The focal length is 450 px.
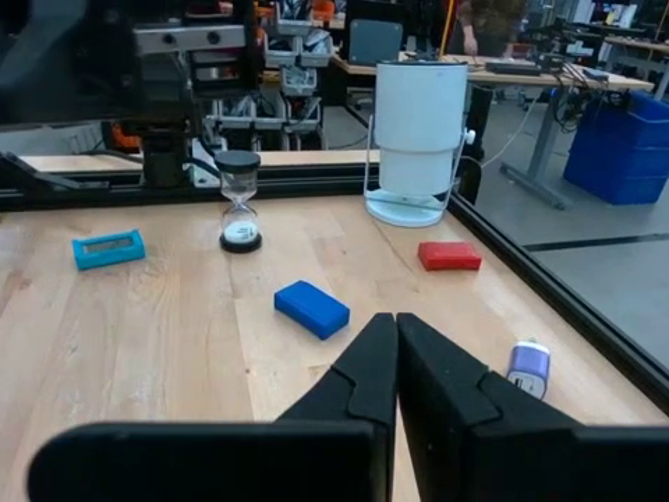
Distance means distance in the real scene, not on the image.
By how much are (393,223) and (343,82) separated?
1.836 m

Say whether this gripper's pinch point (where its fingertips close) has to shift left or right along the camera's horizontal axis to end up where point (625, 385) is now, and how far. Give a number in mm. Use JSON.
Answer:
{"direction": "right", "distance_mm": 223}

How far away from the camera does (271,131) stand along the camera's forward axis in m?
2.217

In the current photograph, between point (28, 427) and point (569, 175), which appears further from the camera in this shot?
point (569, 175)

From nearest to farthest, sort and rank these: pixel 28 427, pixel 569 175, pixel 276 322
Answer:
1. pixel 28 427
2. pixel 276 322
3. pixel 569 175

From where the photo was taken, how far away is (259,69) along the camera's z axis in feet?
0.747

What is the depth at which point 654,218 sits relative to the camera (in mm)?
2666

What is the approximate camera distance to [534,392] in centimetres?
32.6

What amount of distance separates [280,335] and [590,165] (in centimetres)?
309.8

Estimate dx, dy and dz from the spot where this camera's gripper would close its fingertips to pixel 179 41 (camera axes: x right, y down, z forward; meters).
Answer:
(-0.086, -0.115, 0.100)

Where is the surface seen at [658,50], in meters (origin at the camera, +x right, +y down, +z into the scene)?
(3.480, -2.151, 4.682)

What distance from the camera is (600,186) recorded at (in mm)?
2833

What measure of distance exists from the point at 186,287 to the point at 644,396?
405mm

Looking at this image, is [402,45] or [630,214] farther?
[630,214]

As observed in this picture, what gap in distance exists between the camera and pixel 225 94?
237 millimetres

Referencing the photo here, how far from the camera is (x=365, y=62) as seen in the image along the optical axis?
202.5 centimetres

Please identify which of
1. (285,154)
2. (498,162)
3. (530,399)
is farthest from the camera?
(498,162)

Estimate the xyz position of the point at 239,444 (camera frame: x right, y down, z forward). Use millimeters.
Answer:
(-7, 15, 35)

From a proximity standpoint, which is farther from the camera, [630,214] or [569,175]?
[569,175]

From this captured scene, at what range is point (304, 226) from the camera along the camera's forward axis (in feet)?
1.807

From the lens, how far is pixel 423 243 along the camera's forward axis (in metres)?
0.506

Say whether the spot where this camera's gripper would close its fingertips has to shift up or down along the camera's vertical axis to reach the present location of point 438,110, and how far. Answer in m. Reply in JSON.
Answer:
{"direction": "up", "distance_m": 0.176}

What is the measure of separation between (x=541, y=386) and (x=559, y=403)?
0.100 ft

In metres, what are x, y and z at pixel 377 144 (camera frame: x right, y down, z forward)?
(0.052, -0.131, 0.553)

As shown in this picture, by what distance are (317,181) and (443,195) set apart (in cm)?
17.3

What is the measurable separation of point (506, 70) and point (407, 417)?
2587 millimetres

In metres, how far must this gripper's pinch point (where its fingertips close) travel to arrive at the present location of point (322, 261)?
0.381
